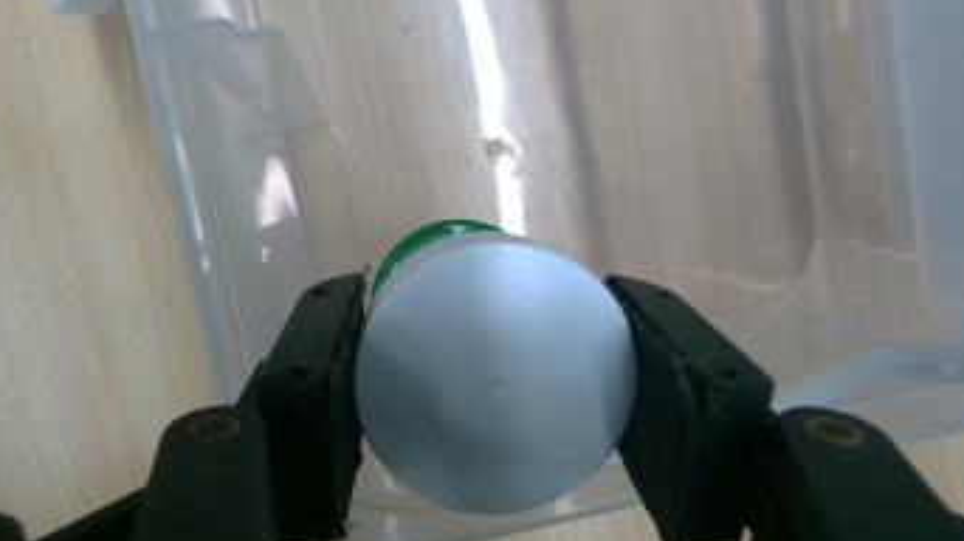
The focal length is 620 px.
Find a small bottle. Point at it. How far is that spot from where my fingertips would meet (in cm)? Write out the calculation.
Where the fingertips would meet: at (478, 319), depth ~ 11.2 cm
Small bottle: at (494, 356), depth ~ 8.3 cm
Ahead = object depth - fingertip depth = 8.3 - 11.2 = -2.9 cm
Right of the fingertips ~ 0.0 cm
Down from the fingertips ~ 0.3 cm
Distance = sqrt(ahead**2 + right**2 + down**2) = sqrt((-2.9)**2 + 0.0**2 + 0.3**2) = 2.9 cm
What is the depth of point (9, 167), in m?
0.200
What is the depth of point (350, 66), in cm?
20.2
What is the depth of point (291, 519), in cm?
7.7
